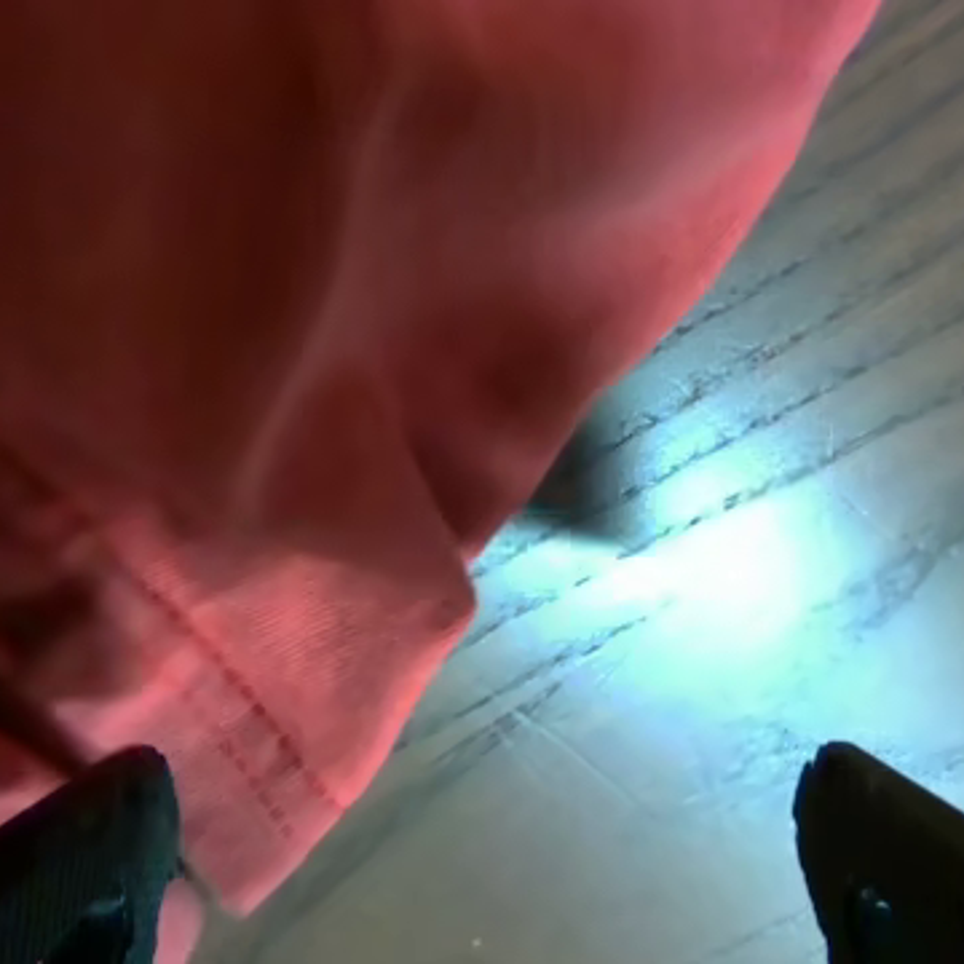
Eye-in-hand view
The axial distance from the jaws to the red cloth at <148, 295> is 16 mm.
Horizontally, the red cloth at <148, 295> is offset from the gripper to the left.
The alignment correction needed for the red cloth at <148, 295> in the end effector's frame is 34 mm left and 51 mm up.
